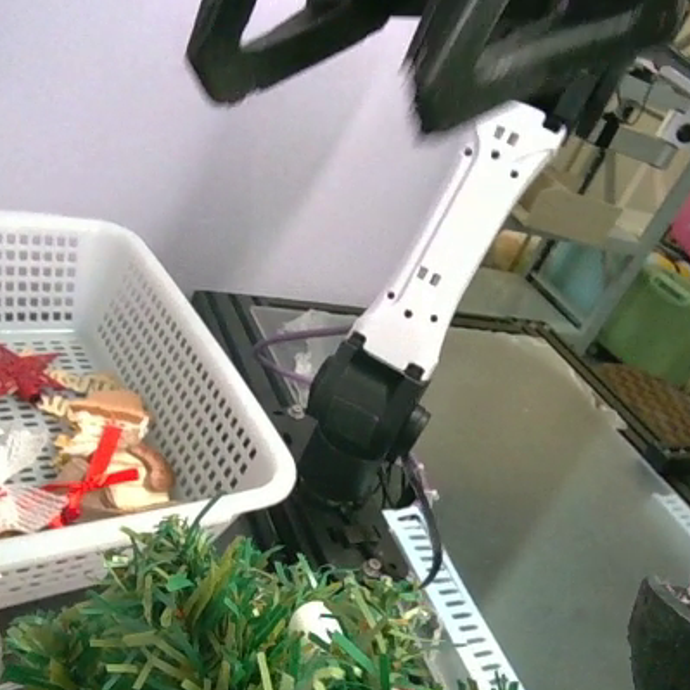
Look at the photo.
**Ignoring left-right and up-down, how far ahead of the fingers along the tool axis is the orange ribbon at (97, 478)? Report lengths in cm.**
31.9 centimetres

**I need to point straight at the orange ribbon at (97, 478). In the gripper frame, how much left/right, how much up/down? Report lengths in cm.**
15.4 centimetres to the left, then 18.5 centimetres down

